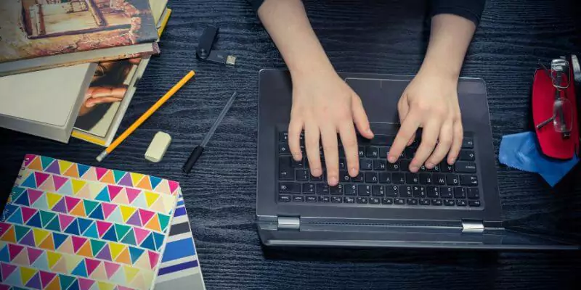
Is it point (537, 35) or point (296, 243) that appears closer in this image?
point (296, 243)

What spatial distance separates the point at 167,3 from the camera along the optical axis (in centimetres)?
90

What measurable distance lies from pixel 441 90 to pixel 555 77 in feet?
0.70

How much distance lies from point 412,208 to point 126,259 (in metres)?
0.46

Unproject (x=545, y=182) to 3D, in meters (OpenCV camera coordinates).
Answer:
(0.45, 0.07, 0.84)

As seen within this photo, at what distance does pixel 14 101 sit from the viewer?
2.50 feet

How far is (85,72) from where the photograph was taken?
31.1 inches

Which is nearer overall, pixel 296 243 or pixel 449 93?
pixel 296 243

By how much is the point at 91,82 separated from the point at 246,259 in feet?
1.32

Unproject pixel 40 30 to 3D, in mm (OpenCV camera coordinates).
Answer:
(-400, -184, 759)

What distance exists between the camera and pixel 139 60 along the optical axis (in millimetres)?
851

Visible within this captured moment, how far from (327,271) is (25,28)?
2.04 feet

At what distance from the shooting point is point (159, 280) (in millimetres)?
735

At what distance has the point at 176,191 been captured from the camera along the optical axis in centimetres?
78

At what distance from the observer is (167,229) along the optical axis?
0.76 m

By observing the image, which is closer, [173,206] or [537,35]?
[173,206]

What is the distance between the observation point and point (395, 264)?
0.79 metres

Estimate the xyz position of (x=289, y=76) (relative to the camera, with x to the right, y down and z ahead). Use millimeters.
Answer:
(-2, -125, 862)

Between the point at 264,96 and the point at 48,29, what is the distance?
1.20 feet

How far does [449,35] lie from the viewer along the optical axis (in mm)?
876

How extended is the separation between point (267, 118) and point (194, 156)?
0.46 feet
